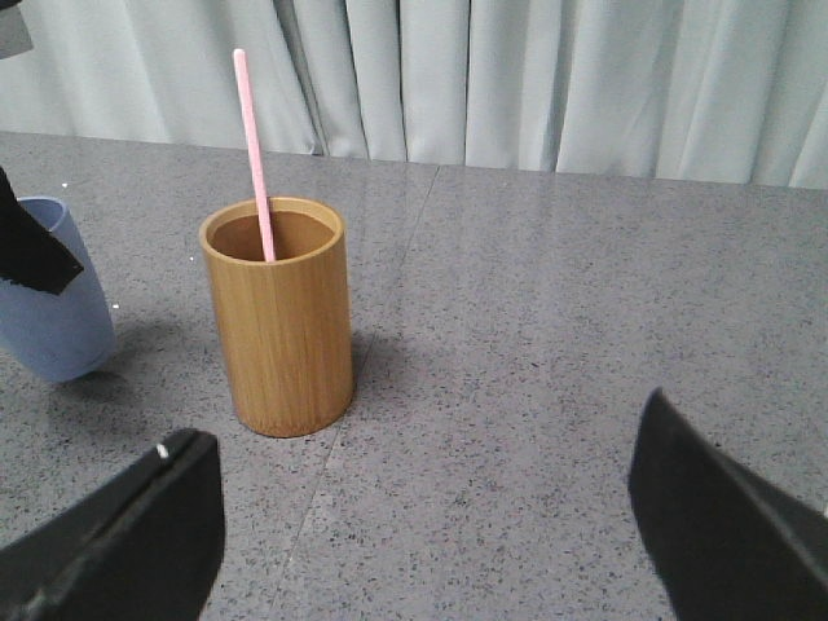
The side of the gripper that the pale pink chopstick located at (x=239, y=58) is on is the left.
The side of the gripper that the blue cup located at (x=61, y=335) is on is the left.
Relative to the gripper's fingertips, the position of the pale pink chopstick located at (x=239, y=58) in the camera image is higher.
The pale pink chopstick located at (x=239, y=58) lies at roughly 0.347 m from the camera.
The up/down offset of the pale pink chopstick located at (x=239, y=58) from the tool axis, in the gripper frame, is 0.069 m up.
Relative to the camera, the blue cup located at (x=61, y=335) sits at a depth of 0.388 m.
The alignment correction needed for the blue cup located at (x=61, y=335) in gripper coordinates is 0.215 m left and 0.088 m down.
